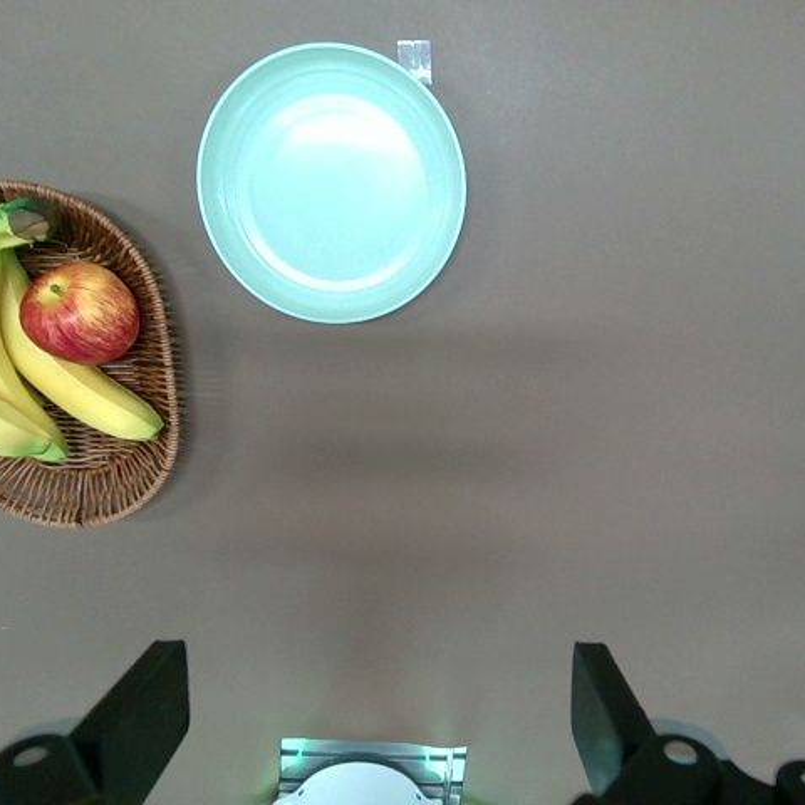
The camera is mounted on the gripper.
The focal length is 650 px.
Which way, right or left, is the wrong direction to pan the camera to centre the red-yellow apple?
right
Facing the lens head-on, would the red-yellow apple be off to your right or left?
right
